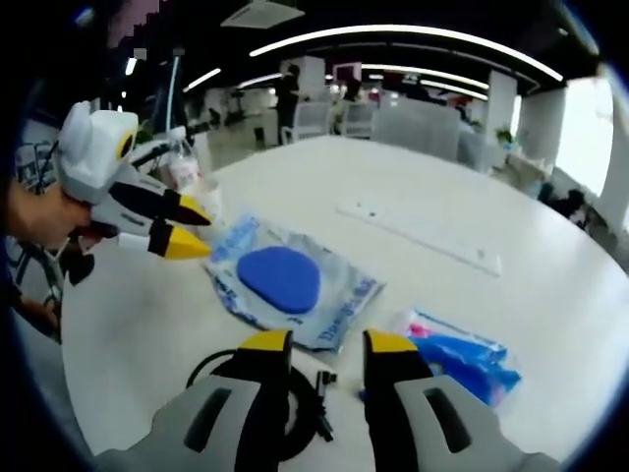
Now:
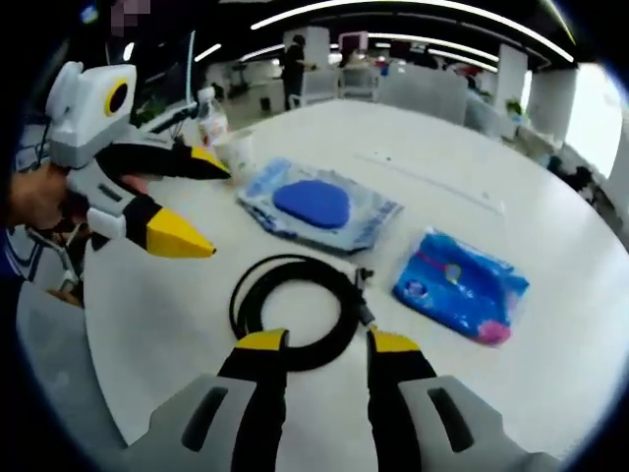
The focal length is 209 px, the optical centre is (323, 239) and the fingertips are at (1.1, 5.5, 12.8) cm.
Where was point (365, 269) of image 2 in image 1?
[328, 373]
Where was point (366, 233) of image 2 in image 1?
[333, 327]
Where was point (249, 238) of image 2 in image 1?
[209, 315]
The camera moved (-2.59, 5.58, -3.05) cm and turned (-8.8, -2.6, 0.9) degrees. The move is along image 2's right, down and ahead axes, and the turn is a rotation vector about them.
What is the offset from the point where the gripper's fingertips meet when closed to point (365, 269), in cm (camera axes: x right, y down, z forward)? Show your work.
Same point in image 1: (328, 373)
Lens distortion: too large to triangulate
Depth ≈ 18.5 cm
Right of the camera = (x - centre x) × depth / focal length = (365 - 323) × 18.5 / 209 = 3.7 cm
Down from the camera = (y - centre y) × depth / focal length = (269 - 239) × 18.5 / 209 = 2.7 cm
Offset = (right, down, depth) - fingertips = (3.7, 2.7, 18.5) - (1.1, 5.5, 12.8) = (2.6, -2.8, 5.7) cm
Is that point where the fingertips would close? no
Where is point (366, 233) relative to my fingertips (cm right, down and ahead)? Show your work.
Same point in image 1: (333, 327)
Lens distortion: too large to triangulate
Depth ≈ 21.3 cm
Right of the camera = (x - centre x) × depth / focal length = (366 - 323) × 21.3 / 209 = 4.4 cm
Down from the camera = (y - centre y) × depth / focal length = (233 - 239) × 21.3 / 209 = -0.6 cm
Offset = (right, down, depth) - fingertips = (4.4, -0.6, 21.3) - (1.1, 5.5, 12.8) = (3.3, -6.1, 8.5) cm
Is that point where the fingertips would close? no
